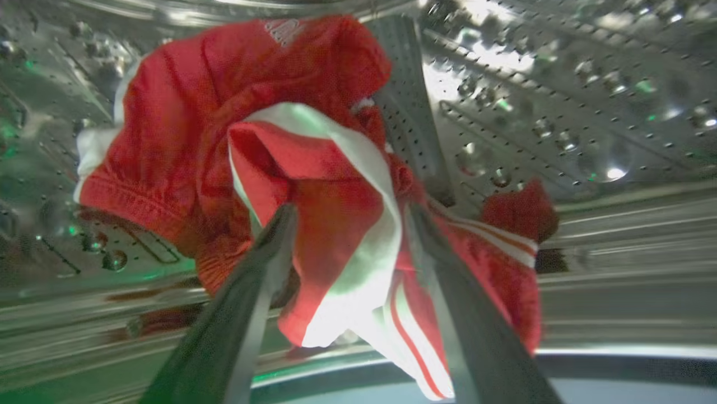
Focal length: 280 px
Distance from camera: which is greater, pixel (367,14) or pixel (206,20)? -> pixel (367,14)
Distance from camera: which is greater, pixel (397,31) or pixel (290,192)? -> pixel (397,31)
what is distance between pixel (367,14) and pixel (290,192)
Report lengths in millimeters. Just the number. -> 233
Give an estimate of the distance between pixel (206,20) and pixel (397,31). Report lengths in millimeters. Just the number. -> 179
